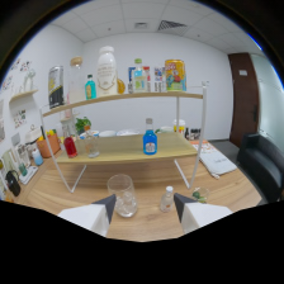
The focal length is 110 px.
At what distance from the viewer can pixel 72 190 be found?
1.201ft

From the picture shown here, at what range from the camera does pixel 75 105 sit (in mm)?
229

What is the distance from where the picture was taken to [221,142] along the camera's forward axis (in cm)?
233.7

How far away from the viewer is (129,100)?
1.947 metres

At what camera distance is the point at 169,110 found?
2.058 m

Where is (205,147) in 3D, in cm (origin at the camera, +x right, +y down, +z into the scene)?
(42.7, 3.3, 65.4)

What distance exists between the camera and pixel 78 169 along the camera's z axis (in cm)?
51.3

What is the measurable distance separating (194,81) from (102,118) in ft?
6.654

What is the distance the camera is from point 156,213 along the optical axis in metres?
0.289

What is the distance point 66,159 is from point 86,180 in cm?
17.4

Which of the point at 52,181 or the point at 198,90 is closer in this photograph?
the point at 52,181

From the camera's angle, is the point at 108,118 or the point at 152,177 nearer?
the point at 152,177

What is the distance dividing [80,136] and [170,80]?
0.667 metres

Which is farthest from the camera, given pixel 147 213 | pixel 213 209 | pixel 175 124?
pixel 175 124

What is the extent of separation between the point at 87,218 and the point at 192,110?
2.393m

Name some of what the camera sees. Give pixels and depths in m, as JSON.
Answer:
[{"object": "shelf", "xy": [127, 148], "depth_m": 0.356}, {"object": "table", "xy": [76, 190], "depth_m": 0.374}]

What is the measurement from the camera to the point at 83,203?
12.51 inches

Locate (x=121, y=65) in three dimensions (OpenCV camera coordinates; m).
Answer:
(-0.389, -1.440, 1.657)
